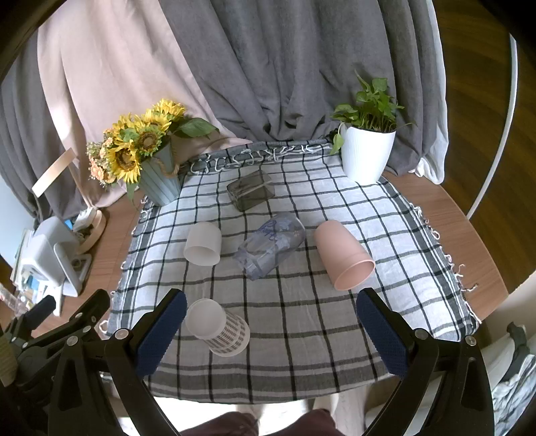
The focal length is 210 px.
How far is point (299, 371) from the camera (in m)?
0.241
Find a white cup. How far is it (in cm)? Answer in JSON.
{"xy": [203, 244], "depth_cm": 34.0}
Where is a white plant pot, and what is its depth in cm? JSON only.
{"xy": [367, 154], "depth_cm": 41.9}
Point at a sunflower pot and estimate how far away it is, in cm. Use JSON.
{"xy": [161, 181], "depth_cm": 47.1}
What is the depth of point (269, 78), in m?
0.434
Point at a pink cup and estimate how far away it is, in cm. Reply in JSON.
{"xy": [343, 255], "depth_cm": 28.9}
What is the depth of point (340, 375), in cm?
22.8
